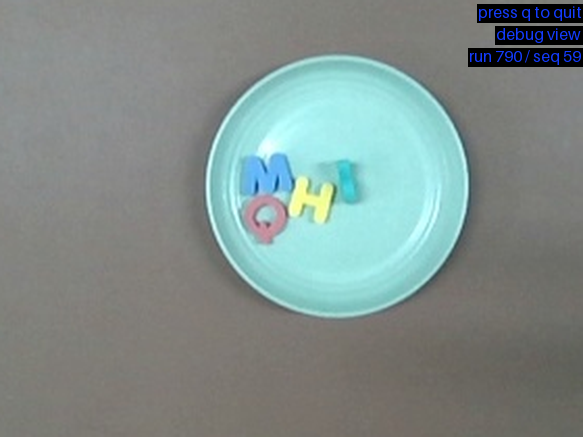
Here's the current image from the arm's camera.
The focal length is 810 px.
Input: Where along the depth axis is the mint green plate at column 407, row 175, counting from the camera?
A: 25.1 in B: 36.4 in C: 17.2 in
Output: A: 25.1 in
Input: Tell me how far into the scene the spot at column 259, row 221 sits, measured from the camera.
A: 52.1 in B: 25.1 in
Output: B: 25.1 in
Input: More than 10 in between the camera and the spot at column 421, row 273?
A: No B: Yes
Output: B: Yes
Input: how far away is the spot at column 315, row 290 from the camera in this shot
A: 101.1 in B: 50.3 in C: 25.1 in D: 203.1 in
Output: C: 25.1 in
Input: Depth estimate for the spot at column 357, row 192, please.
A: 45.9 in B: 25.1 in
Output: B: 25.1 in
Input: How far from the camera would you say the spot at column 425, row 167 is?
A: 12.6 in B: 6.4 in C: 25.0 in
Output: C: 25.0 in
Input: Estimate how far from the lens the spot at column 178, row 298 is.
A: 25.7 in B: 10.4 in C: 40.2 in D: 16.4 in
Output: A: 25.7 in
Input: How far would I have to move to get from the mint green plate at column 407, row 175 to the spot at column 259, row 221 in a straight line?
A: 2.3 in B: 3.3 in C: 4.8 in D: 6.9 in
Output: C: 4.8 in
